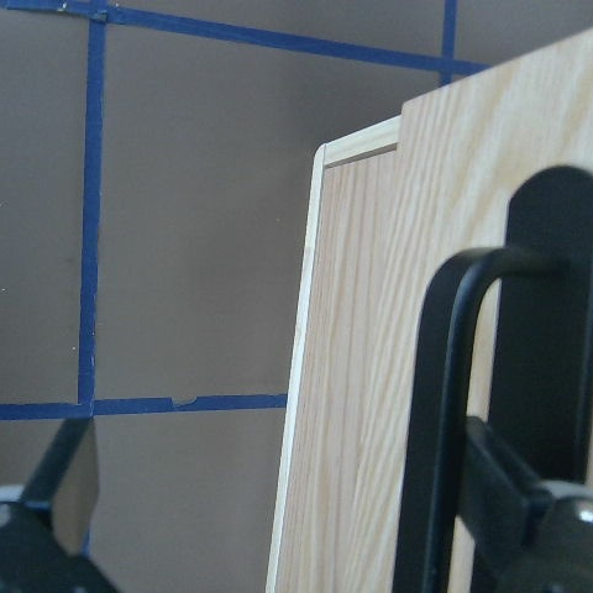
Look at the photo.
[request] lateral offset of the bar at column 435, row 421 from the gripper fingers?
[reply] Estimate: 4 centimeters right.
